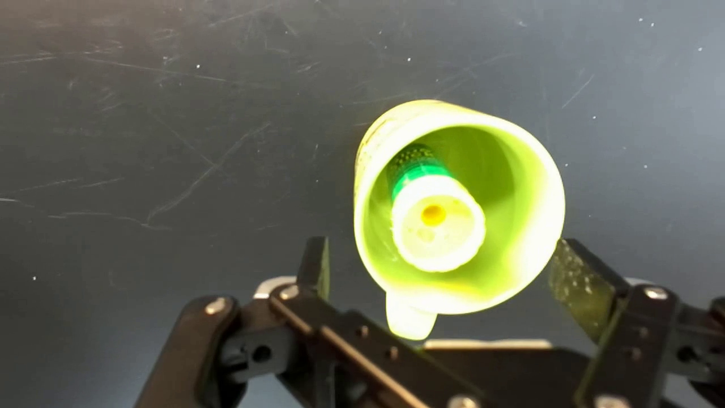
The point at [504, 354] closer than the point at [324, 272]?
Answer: yes
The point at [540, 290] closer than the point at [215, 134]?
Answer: no
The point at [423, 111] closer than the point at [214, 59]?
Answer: yes
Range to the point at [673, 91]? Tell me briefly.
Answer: About 247 mm.
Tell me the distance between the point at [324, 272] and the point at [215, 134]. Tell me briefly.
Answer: 150 mm
